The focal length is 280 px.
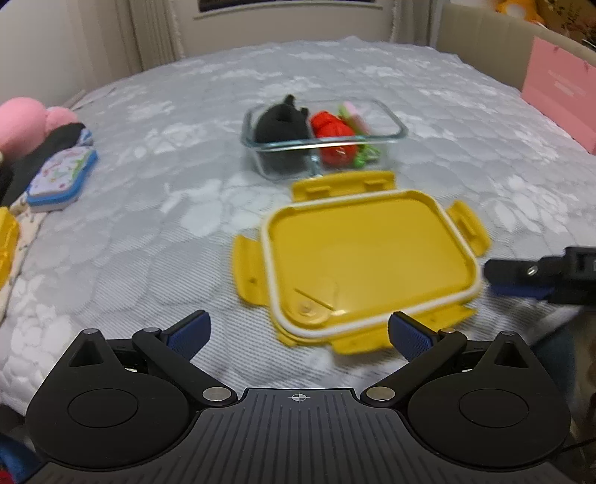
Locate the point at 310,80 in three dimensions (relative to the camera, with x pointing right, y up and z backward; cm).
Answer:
(2.8, 39.8, -58.6)

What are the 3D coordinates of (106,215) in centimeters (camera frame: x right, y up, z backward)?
(-25.0, 4.0, -29.9)

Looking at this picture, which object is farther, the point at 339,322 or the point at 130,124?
the point at 130,124

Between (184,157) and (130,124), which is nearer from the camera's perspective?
(184,157)

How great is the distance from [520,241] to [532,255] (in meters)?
0.022

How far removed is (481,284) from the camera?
8.07 inches

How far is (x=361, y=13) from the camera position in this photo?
156.2 centimetres

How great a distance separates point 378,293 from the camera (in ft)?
0.687

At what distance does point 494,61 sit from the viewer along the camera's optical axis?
78.4cm

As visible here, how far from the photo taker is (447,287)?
0.208 metres

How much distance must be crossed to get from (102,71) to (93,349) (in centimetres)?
183.8

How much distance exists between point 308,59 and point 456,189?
0.724 metres

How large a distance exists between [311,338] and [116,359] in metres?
0.140

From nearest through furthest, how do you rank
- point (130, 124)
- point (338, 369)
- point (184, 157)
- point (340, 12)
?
1. point (338, 369)
2. point (184, 157)
3. point (130, 124)
4. point (340, 12)

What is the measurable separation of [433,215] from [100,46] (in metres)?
1.925

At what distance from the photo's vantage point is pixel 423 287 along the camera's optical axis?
0.210 metres

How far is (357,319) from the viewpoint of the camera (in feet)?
0.640

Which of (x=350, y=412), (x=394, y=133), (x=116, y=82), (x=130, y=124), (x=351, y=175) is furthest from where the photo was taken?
(x=116, y=82)

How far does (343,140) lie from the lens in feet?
0.914

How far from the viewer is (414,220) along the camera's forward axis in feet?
0.854

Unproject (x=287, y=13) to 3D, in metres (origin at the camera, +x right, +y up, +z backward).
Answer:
(-0.086, 1.732, -1.537)

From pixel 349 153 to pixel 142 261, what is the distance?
257 mm

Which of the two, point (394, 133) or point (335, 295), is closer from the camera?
point (335, 295)
